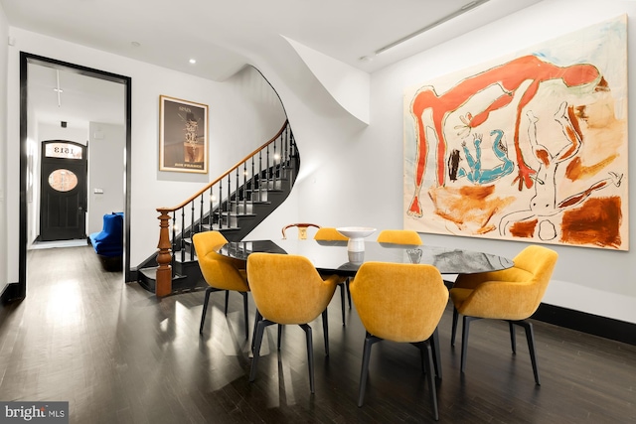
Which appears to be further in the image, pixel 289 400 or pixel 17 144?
pixel 17 144

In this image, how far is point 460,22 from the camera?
11.2 ft

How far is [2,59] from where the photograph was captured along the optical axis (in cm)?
341

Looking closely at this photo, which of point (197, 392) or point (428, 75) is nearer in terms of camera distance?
point (197, 392)

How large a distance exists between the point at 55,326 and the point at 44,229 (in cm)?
780

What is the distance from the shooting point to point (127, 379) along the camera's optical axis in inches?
78.2

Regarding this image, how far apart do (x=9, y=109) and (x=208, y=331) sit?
3.47 meters

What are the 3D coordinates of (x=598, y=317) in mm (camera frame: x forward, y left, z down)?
(2730, -2418, 907)

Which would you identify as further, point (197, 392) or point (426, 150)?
point (426, 150)

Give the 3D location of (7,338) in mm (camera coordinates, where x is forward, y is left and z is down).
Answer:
(2592, 2539, 1032)

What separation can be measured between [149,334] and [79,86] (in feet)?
18.0

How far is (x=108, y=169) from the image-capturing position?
27.3 ft

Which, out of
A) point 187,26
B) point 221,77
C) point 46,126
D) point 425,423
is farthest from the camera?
point 46,126

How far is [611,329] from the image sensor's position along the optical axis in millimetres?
2658

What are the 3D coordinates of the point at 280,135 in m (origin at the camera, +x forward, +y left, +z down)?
(6.10, 0.72, -1.47)

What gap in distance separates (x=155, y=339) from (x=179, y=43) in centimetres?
356

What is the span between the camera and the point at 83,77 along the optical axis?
543 centimetres

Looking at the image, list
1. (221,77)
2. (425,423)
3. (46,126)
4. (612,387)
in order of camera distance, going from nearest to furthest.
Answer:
(425,423) < (612,387) < (221,77) < (46,126)

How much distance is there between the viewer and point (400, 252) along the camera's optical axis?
2469 mm

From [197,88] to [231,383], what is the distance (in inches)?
189

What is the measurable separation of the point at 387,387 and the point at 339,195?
3537 mm

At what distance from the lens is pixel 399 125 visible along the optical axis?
4.26 metres

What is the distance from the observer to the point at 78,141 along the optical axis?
923cm
